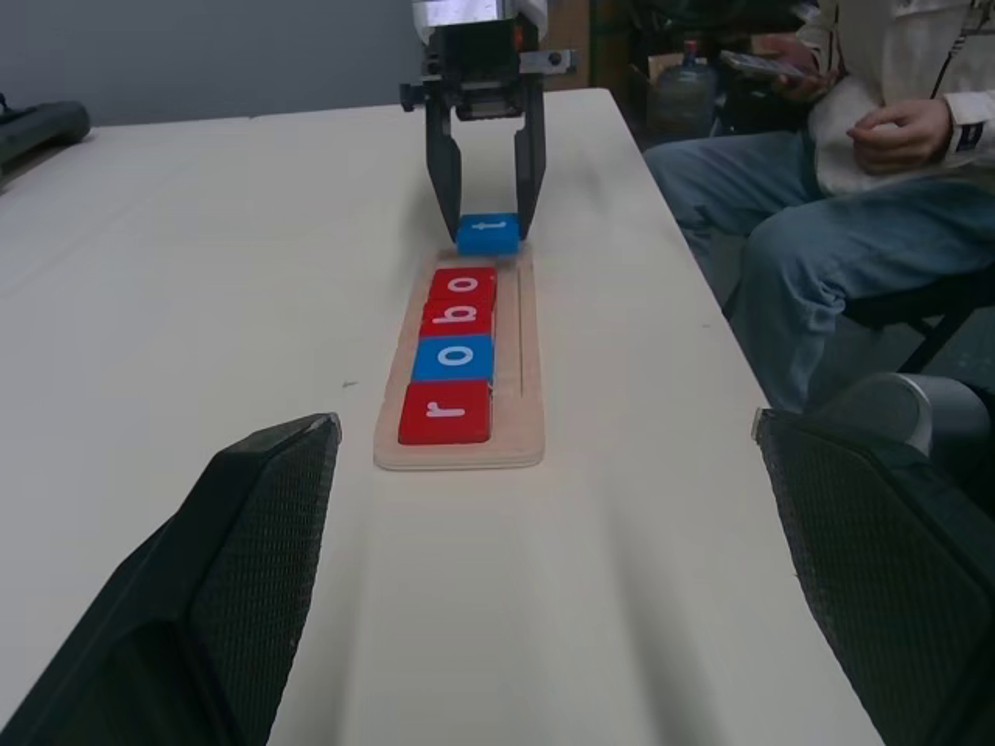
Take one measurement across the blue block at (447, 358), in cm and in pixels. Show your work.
True span ≈ 3.2 cm
Edges: (415, 359), (491, 357)
Span in the image = sqrt((491 - 415)^2 + (359 - 357)^2) = 76 px
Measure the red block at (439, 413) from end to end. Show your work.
True span ≈ 3.3 cm
Edges: (403, 413), (490, 413)
Span in the image = 490 - 403 = 87 px
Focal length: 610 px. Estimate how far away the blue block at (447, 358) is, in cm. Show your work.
Distance from the camera = focal length * true span / span in the image = 610 * 3.2 / 76 = 25.7 cm
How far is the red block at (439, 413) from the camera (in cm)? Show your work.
Distance from the camera = focal length * true span / span in the image = 610 * 3.3 / 87 = 23.1 cm
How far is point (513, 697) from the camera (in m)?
0.152
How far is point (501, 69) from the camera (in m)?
0.292
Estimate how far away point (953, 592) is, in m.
0.061
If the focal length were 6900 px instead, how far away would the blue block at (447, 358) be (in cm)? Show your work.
Distance from the camera = focal length * true span / span in the image = 6900 * 3.2 / 76 = 290.5 cm
